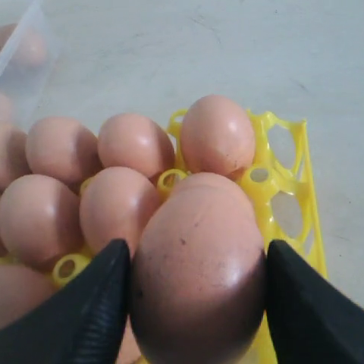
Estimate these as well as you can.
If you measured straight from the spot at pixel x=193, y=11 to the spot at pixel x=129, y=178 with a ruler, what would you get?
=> Approx. 280 mm.
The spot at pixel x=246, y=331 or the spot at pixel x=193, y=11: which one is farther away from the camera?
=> The spot at pixel x=193, y=11.
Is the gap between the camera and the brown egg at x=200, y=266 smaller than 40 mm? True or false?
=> False.
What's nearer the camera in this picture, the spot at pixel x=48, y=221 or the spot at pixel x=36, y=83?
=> The spot at pixel x=48, y=221.
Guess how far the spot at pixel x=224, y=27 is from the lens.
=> Approx. 363 mm.
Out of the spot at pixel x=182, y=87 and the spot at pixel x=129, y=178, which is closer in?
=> The spot at pixel x=129, y=178.
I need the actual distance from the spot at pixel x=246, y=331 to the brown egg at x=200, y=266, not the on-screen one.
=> Approx. 22 mm.
